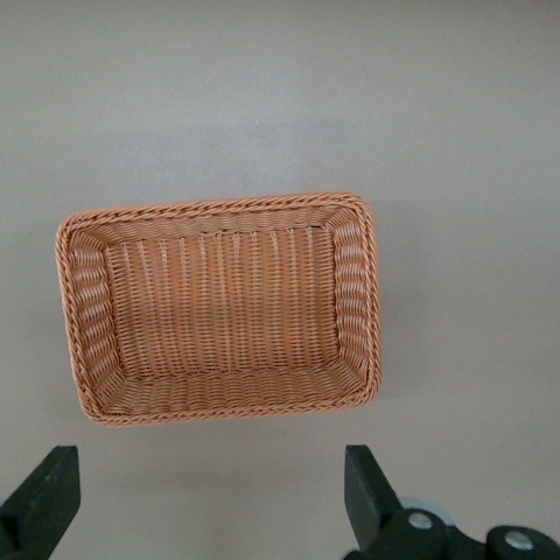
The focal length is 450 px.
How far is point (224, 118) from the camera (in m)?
0.519
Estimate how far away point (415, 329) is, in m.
0.561
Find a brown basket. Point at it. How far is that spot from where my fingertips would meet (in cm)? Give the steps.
Where the fingertips would meet: at (213, 456), depth ≈ 16.4 cm
Brown basket: at (210, 308), depth ≈ 55.0 cm
Ahead = object depth - fingertip depth = 55.0 - 16.4 = 38.6 cm
Right of the fingertips ≈ -2.7 cm
Down from the fingertips ≈ -3.4 cm
Straight-line distance = sqrt(ahead^2 + right^2 + down^2) = sqrt(38.6^2 + (-2.7)^2 + (-3.4)^2) = 38.8 cm
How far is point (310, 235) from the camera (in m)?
0.538
